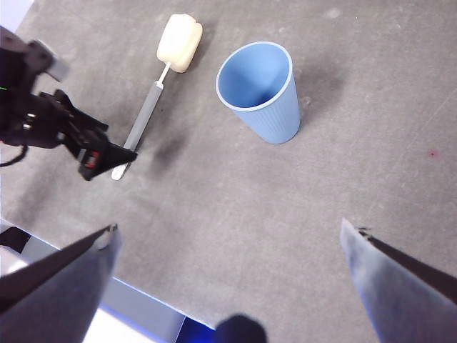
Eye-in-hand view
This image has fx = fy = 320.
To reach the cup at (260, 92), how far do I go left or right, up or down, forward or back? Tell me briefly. 3.4 cm to the right, 1.7 cm up and 30.1 cm forward.
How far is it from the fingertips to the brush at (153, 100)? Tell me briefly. approx 41.3 cm
